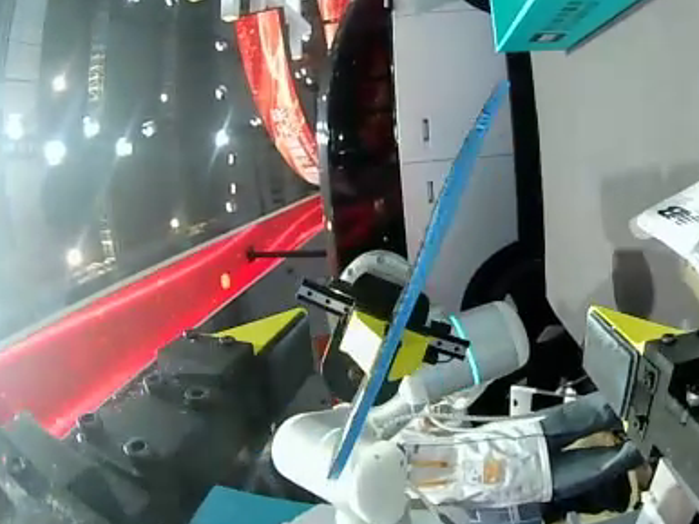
distance from camera to pixel 411,202? -> 8.4ft
How far from the camera would you say pixel 498,185 is? -> 7.9ft
Looking at this photo, what's the depth of pixel 381,116? -> 8.2ft
pixel 392,196 or pixel 178,269 nearer to camera -> pixel 392,196
